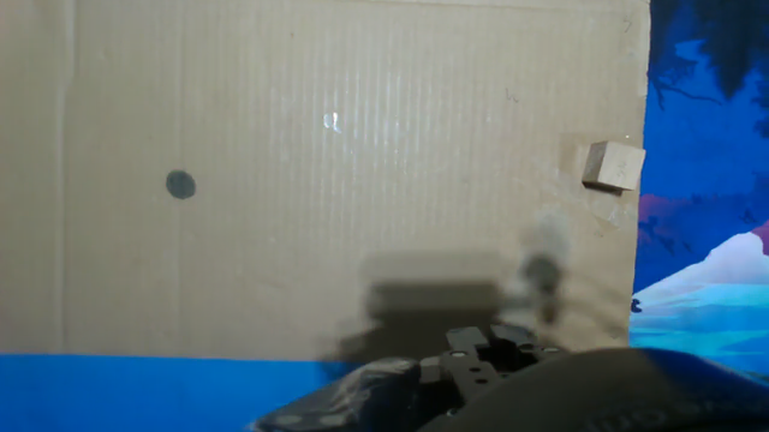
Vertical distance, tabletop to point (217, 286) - 0 centimeters
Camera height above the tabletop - 40 centimeters
